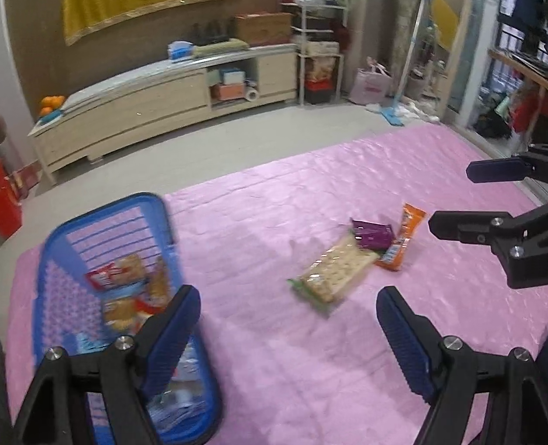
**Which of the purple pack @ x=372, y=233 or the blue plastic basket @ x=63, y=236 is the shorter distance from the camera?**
Going with the blue plastic basket.

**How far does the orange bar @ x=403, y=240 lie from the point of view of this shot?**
I'd estimate 344 mm.

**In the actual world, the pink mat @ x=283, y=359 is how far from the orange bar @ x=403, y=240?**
roughly 225 mm

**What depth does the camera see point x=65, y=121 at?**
It's about 1026 mm away.

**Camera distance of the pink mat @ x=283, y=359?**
Roughly 276 mm.

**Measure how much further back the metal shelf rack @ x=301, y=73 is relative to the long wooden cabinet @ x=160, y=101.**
Approximately 211 mm.

